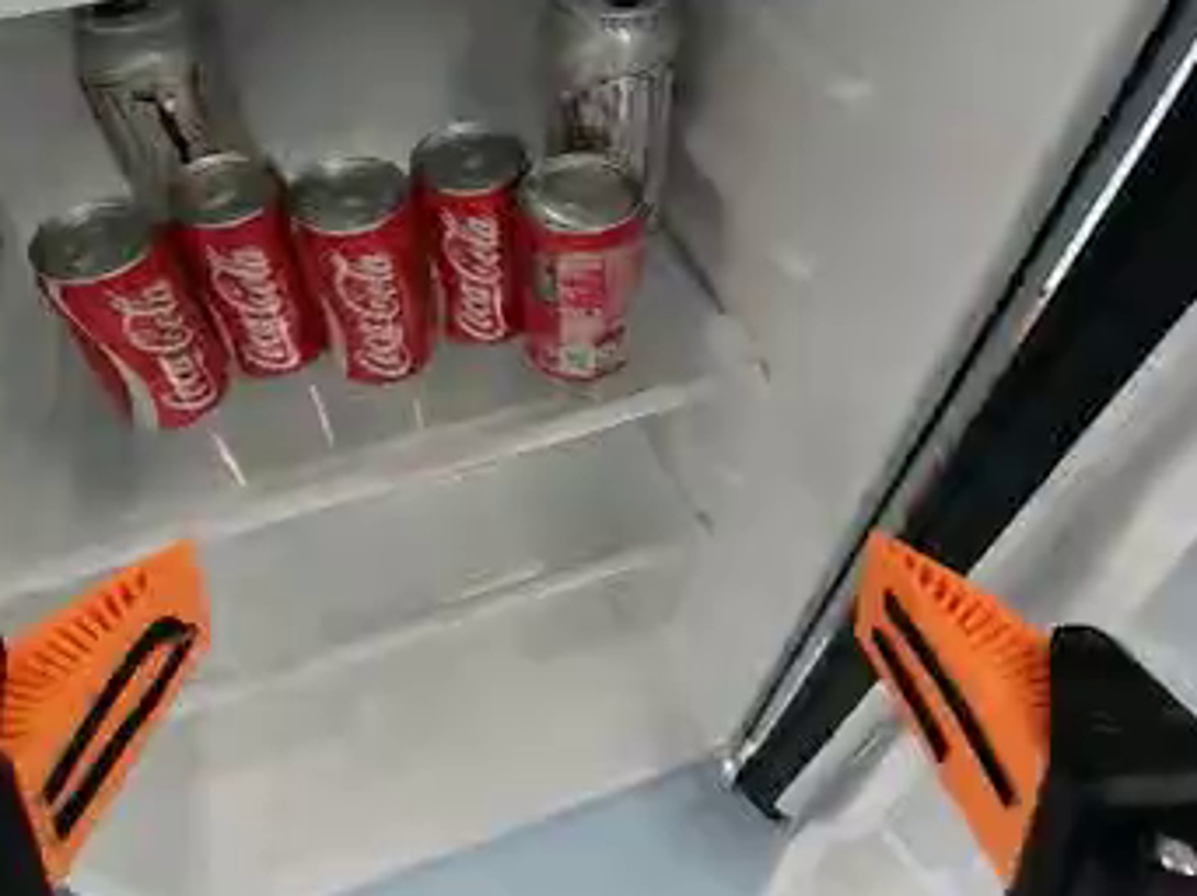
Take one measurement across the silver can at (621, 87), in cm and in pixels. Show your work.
Physical span ≈ 5.5 cm
Edge pixels: (552, 79), (670, 93)
Span in the image = √((670 − 552)² + (93 − 79)²) = 119 px
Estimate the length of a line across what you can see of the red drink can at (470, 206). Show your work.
Physical span ≈ 10.8 cm
Edge pixels: (470, 124), (470, 341)
Span in the image = 341 − 124 = 217 px
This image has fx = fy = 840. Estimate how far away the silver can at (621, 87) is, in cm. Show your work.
Distance from the camera = focal length × physical span ÷ span in the image = 840 × 5.5 ÷ 119 = 38.8 cm
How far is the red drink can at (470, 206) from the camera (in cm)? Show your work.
Distance from the camera = focal length × physical span ÷ span in the image = 840 × 10.8 ÷ 217 = 41.8 cm
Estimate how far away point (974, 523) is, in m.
0.324
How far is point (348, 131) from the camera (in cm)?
54.4
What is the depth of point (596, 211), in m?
0.359
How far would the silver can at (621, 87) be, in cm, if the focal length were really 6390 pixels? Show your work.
Distance from the camera = focal length × physical span ÷ span in the image = 6390 × 5.5 ÷ 119 = 295.3 cm
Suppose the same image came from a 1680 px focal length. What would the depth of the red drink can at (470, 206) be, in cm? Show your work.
Distance from the camera = focal length × physical span ÷ span in the image = 1680 × 10.8 ÷ 217 = 83.6 cm
